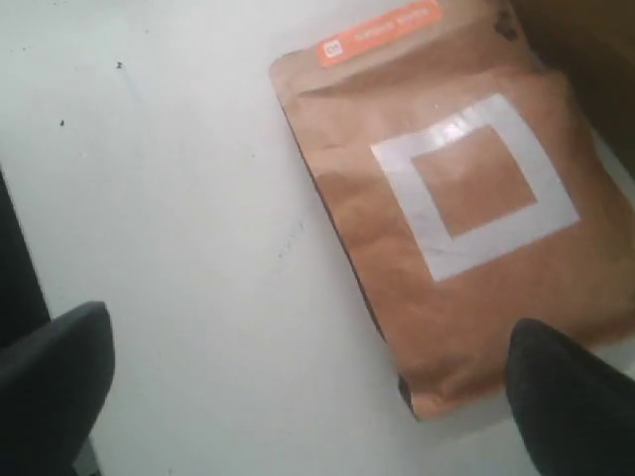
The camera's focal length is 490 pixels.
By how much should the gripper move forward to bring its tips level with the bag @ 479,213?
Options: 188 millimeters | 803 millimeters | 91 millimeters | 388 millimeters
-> 91 millimeters
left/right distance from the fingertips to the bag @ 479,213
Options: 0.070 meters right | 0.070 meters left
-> 0.070 meters right
